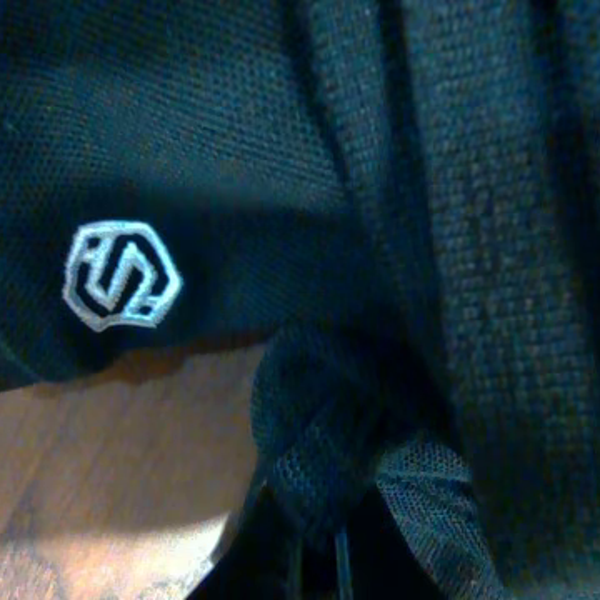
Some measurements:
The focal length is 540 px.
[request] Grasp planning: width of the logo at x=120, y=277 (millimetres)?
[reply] approx. 16 millimetres
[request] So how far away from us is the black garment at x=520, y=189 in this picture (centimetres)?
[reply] approx. 5.5 centimetres
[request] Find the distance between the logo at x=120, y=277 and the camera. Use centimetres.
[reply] approx. 7.8 centimetres
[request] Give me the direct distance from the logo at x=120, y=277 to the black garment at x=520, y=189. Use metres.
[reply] approx. 0.055 metres
